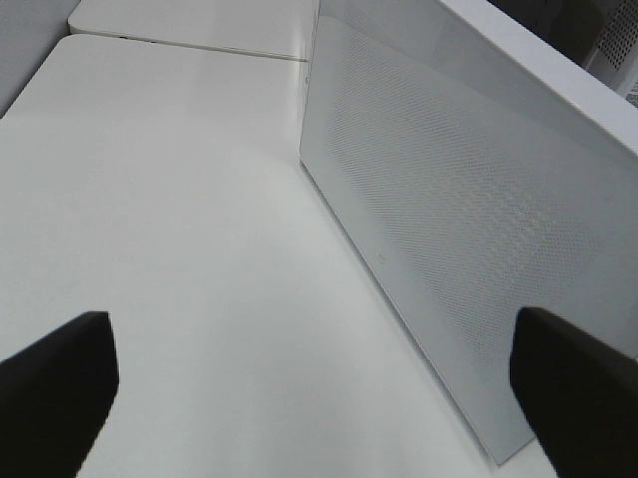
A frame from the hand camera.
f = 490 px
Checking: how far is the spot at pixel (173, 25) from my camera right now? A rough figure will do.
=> Looks like 70 cm.
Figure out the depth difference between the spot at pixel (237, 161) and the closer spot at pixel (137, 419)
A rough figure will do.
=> About 19 cm further away.
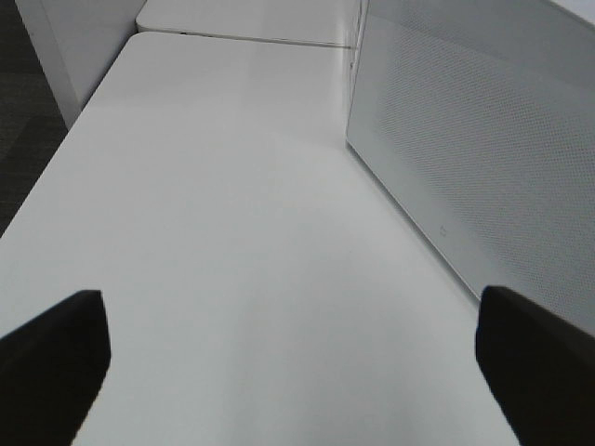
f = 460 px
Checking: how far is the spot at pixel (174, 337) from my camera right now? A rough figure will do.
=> Looks like 37 cm.
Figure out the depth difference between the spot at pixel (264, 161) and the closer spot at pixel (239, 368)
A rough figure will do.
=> About 16 cm further away.
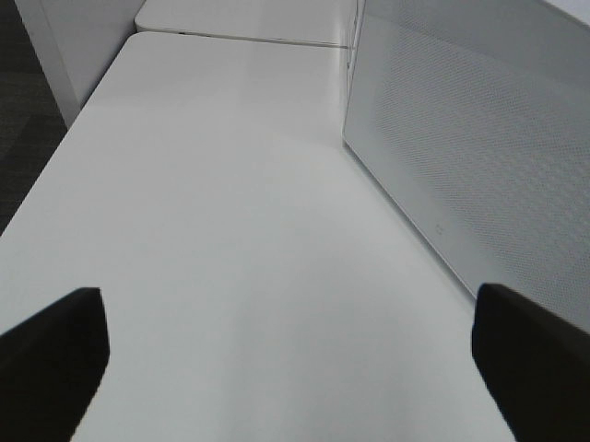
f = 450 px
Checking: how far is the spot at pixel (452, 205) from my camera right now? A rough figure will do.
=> Looks like 39 cm.
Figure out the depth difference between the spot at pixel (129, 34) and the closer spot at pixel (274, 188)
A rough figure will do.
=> About 24 cm further away.
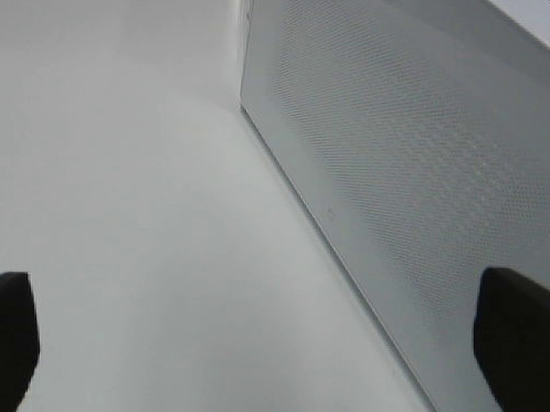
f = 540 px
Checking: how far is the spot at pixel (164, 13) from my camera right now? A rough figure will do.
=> Looks like 61 cm.
